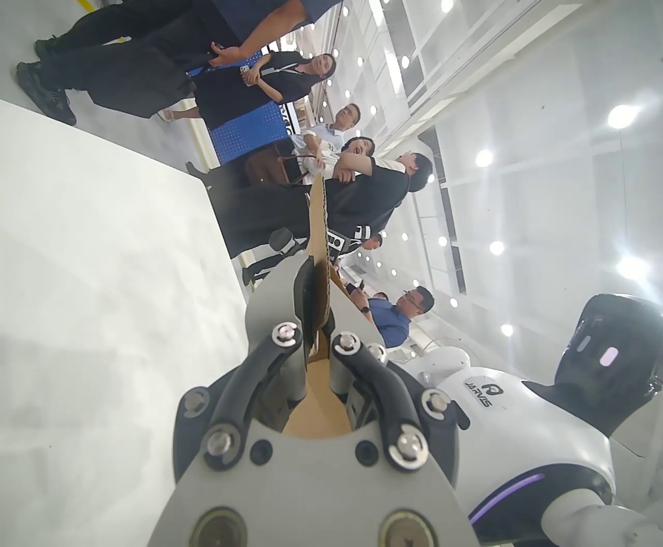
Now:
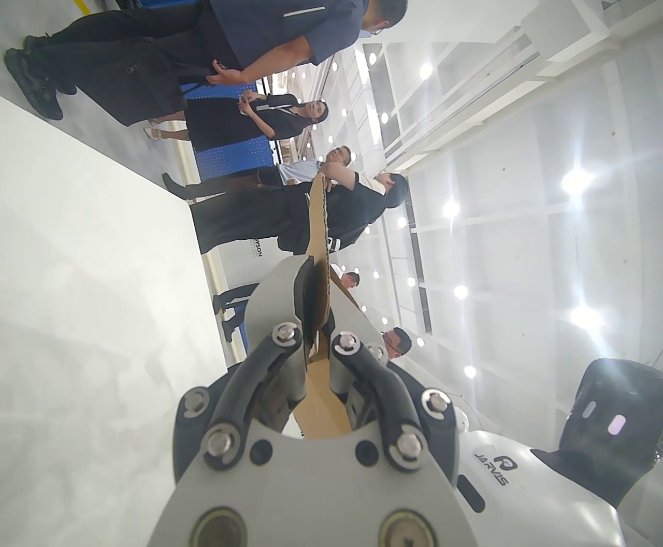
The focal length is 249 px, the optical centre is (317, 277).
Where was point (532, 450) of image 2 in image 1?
[525, 382]
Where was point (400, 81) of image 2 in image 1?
[420, 18]
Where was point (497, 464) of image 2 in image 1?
[484, 390]
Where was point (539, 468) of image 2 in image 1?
[527, 395]
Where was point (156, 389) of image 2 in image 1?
[190, 330]
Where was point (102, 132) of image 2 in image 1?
[124, 121]
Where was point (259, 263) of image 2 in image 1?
hidden
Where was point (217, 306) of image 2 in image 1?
[246, 278]
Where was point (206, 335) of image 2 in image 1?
[232, 294]
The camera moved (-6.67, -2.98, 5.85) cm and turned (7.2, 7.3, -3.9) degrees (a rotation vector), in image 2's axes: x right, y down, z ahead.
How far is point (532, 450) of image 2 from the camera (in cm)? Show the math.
In image 1: (525, 382)
Lens distortion: too large to triangulate
Depth ~ 43.1 cm
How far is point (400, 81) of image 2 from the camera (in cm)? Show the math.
In image 1: (420, 18)
Lens distortion: too large to triangulate
Depth ~ 363.3 cm
